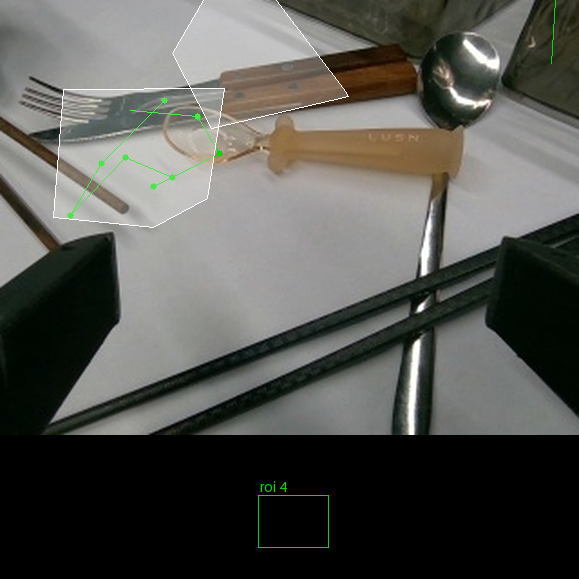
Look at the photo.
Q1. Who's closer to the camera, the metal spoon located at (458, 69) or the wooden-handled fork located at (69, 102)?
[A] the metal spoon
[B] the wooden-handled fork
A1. [A]

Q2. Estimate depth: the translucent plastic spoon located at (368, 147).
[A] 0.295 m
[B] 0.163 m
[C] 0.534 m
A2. [B]

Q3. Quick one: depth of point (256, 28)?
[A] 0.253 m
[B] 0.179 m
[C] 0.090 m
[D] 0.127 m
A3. [A]

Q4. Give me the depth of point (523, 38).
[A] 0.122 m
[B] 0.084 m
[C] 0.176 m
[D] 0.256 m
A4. [C]

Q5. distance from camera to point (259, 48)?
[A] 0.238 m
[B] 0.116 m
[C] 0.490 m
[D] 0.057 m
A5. [A]

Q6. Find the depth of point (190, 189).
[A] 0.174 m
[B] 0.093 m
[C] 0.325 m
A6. [A]

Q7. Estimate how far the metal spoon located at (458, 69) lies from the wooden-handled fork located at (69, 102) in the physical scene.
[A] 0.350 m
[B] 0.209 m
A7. [B]

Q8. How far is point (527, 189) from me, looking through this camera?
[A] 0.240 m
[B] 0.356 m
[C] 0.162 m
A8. [C]

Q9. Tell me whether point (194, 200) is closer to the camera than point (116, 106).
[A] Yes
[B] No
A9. [A]

